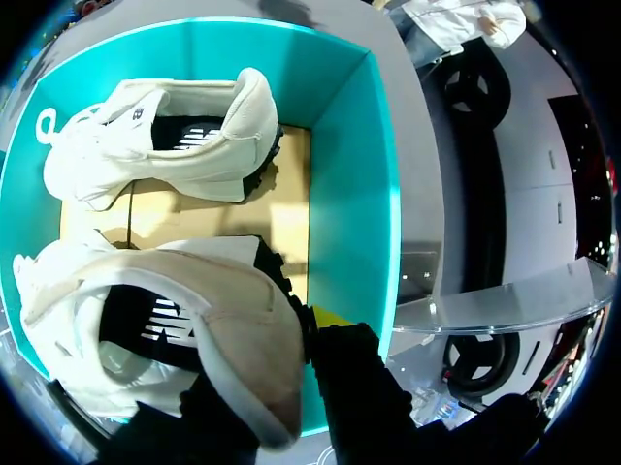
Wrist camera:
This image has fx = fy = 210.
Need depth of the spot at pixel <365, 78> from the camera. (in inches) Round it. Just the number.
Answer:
5
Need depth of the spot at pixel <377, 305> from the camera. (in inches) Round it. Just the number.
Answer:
4
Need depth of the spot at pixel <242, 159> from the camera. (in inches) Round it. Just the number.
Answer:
5
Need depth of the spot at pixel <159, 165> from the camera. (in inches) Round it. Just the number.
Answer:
4
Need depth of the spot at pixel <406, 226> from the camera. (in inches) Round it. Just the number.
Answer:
12
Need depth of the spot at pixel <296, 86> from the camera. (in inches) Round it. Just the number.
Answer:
6
